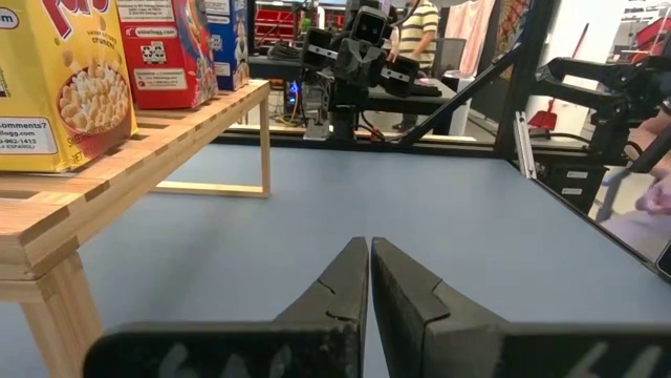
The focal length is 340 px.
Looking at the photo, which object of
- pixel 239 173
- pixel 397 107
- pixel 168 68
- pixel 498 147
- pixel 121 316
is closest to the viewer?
pixel 168 68

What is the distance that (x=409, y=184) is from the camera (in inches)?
23.34

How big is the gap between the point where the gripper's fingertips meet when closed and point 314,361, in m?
0.075

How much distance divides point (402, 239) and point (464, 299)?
369mm

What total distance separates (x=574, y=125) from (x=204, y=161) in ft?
14.504

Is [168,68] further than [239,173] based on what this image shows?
No

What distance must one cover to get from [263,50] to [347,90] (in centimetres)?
64.5

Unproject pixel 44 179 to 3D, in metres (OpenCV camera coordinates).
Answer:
(-0.117, -0.005, 0.133)

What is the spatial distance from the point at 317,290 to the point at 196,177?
54.8 centimetres

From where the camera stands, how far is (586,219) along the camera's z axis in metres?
0.500

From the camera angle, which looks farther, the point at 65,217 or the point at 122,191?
the point at 122,191

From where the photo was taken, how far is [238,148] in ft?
2.350

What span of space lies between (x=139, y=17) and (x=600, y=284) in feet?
1.612

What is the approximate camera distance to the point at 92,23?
15.2cm

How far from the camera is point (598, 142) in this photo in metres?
0.763

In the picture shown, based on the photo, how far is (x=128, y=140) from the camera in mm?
188

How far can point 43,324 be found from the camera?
12.0 centimetres

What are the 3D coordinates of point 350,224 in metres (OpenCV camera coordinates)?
(0.016, 0.043, 0.456)

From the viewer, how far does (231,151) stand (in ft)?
2.294

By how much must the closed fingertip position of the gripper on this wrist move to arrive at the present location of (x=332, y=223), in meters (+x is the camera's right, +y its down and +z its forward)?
(-0.018, 0.022, 0.347)

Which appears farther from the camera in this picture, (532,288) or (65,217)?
(532,288)

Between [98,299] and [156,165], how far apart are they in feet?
0.680

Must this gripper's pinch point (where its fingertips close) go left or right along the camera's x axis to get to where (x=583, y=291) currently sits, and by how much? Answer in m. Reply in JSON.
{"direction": "right", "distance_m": 0.246}

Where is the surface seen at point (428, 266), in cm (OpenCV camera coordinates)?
(10.0, 8.2, 37.9)

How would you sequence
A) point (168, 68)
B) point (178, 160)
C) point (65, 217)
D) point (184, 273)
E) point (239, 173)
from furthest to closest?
point (239, 173)
point (184, 273)
point (168, 68)
point (178, 160)
point (65, 217)

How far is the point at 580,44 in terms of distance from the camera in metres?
3.631

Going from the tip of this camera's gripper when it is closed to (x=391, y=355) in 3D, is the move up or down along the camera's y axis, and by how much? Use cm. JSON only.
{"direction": "down", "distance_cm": 1.9}
